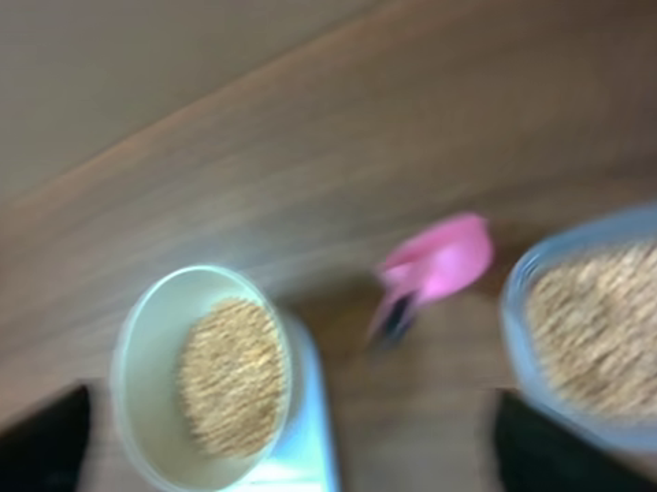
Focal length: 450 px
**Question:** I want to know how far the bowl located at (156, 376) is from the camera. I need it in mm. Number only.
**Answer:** 387

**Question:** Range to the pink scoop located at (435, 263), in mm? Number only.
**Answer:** 333

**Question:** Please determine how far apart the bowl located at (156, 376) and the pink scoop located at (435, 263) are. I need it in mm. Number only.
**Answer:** 261

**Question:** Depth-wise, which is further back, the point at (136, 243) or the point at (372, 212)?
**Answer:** point at (136, 243)

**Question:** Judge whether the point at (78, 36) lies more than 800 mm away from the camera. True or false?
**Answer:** false

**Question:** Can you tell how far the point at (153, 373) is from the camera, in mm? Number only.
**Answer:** 385

